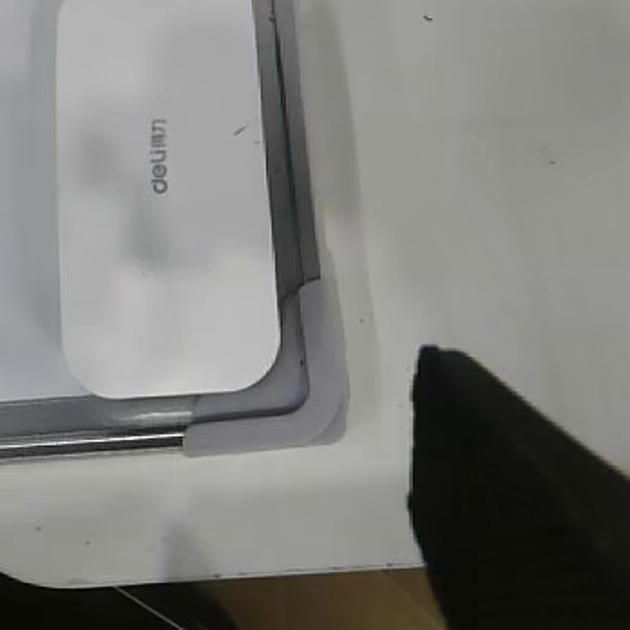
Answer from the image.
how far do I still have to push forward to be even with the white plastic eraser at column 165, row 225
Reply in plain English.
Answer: In the pointing direction, the distance still to close between the jaws and the white plastic eraser at column 165, row 225 is 12.5cm.
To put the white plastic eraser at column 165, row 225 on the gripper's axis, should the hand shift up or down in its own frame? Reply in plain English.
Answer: In the gripper frame, the vertical direction toward the white plastic eraser at column 165, row 225 is down.
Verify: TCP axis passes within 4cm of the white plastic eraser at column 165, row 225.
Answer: yes
